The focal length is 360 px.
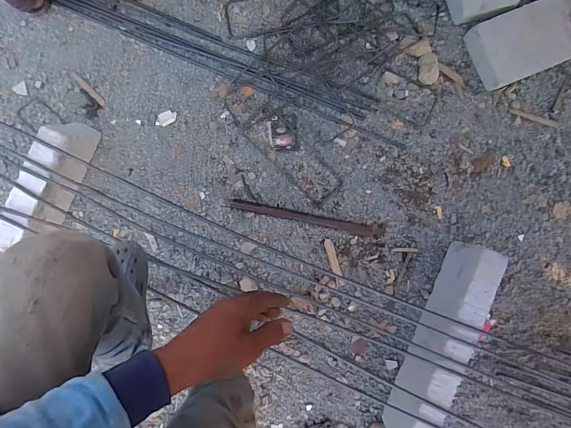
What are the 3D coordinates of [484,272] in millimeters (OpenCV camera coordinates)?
(509, 146, 927)

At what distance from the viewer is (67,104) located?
1084mm

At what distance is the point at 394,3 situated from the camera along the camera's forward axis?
1.110 meters

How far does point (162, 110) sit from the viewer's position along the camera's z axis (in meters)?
1.104

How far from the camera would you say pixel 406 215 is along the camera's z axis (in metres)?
1.121

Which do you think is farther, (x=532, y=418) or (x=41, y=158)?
(x=532, y=418)

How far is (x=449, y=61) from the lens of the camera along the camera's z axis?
112.3 centimetres

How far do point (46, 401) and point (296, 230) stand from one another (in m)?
0.861

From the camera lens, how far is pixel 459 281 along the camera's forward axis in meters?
0.983

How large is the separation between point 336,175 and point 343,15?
0.508 meters

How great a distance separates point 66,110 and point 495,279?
1.306m

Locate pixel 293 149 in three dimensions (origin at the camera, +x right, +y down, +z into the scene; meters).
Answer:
(0.026, -0.203, 1.120)

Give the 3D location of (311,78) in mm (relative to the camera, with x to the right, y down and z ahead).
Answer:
(83, -428, 1113)

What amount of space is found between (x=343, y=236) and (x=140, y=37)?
893 mm

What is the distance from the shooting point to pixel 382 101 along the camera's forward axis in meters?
1.126

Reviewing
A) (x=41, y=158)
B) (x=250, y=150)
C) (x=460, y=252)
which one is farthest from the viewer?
(x=250, y=150)

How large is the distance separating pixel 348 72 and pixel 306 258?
1.954 feet

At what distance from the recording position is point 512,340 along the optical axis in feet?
3.683

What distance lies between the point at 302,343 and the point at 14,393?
2.833 ft

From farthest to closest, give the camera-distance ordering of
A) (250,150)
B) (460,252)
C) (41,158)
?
1. (250,150)
2. (460,252)
3. (41,158)

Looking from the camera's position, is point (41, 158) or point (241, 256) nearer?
point (41, 158)

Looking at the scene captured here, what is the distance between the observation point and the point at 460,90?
1132mm
